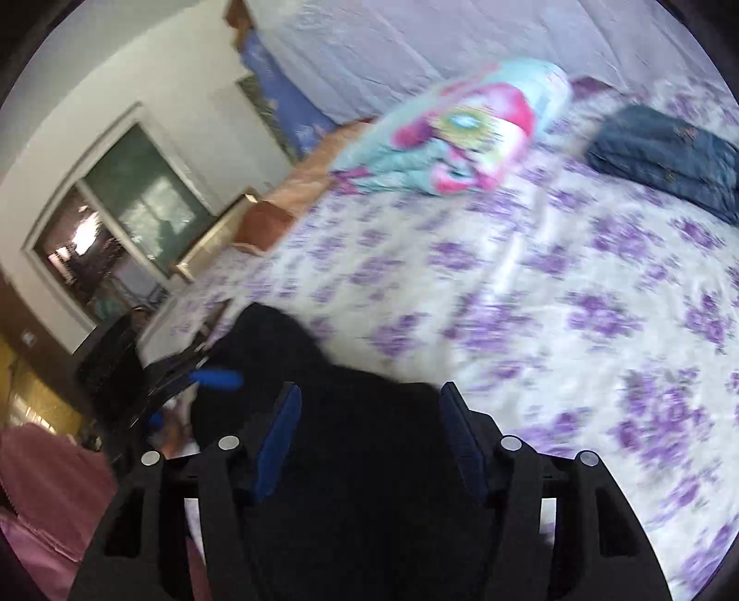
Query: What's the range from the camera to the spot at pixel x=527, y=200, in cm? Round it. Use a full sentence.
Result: From the viewpoint of this photo, the spot at pixel x=527, y=200 is 27 centimetres away.
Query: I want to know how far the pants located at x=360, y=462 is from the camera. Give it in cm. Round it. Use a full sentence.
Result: The estimated depth of the pants located at x=360, y=462 from the camera is 17 centimetres.
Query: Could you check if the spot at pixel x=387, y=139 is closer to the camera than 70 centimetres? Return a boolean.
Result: true
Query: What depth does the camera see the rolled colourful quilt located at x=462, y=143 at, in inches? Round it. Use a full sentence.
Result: The rolled colourful quilt located at x=462, y=143 lies at roughly 12 inches from the camera.
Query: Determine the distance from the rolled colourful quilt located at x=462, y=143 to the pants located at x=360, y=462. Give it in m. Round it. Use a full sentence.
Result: The Euclidean distance from the rolled colourful quilt located at x=462, y=143 to the pants located at x=360, y=462 measures 0.36 metres.
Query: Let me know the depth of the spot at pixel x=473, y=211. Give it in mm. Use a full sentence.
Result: Measured from the camera, the spot at pixel x=473, y=211 is 293 millimetres away.
